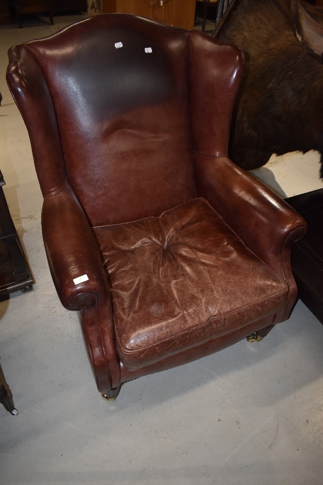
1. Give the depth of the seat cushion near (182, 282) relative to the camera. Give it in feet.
5.4 ft
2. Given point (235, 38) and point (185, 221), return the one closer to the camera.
point (185, 221)
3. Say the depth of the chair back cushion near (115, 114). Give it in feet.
5.8 ft
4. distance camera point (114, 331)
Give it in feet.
5.0 ft
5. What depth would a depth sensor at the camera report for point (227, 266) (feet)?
5.5 ft
